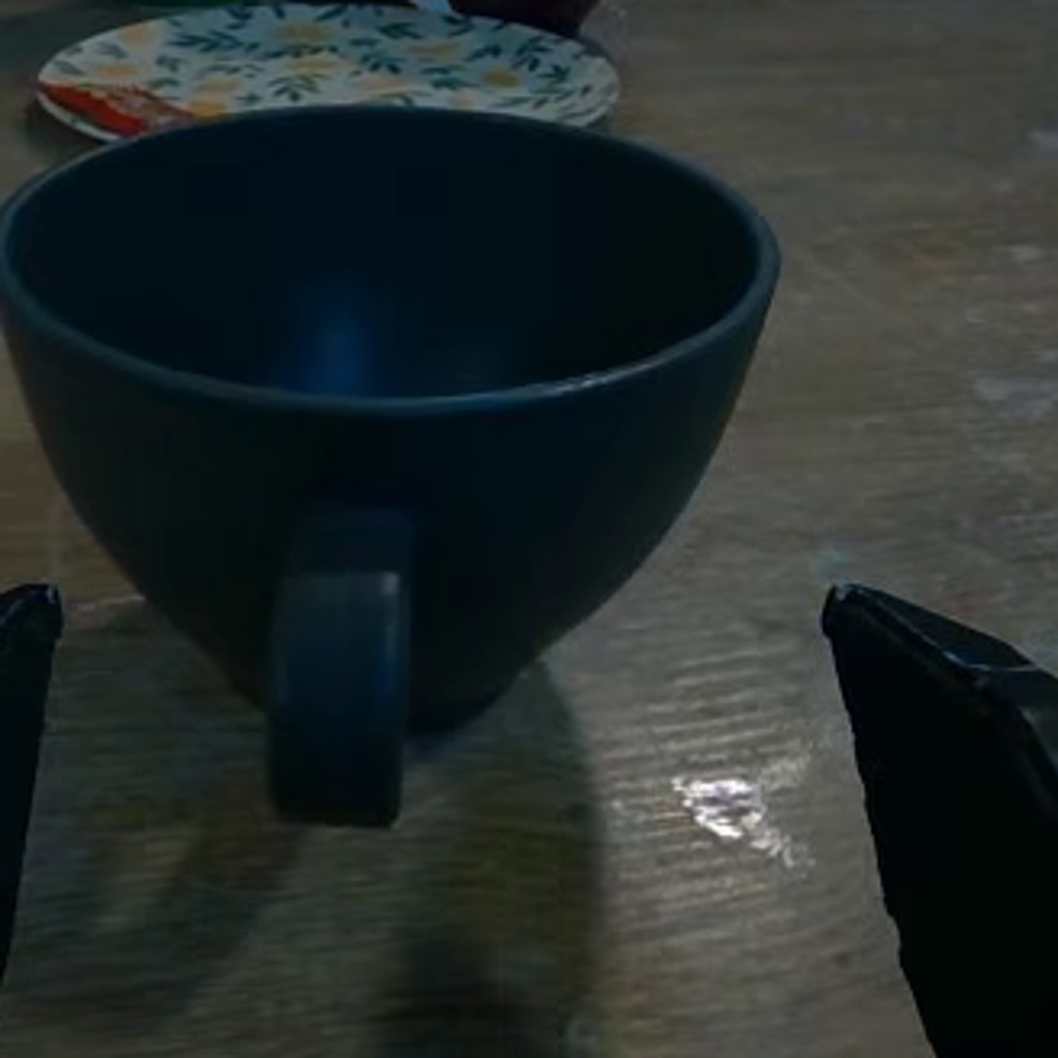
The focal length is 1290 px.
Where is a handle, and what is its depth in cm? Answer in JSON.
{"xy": [340, 604], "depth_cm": 11.8}
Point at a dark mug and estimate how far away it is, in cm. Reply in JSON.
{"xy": [379, 375], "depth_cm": 21.2}
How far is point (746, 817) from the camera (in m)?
0.172
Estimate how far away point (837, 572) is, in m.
0.217
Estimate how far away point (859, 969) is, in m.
0.152
